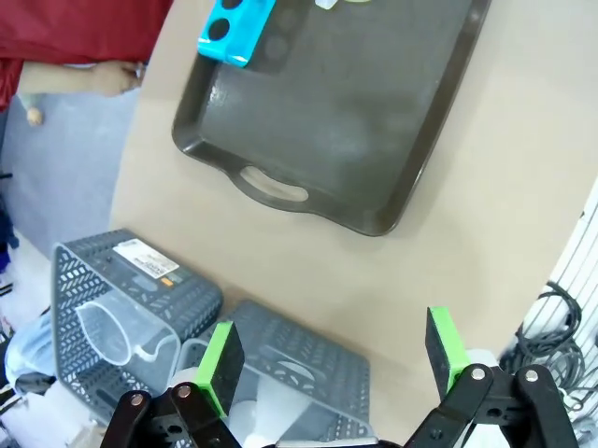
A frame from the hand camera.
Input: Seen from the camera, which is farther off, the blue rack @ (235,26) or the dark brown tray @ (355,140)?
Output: The dark brown tray
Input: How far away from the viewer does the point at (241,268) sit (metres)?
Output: Around 0.440 m
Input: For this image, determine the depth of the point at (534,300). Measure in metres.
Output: Around 0.355 m
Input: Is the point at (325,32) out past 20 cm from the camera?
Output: Yes
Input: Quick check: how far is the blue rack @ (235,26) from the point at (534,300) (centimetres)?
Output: Around 47.5 cm
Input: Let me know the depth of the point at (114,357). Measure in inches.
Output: Around 15.7 in
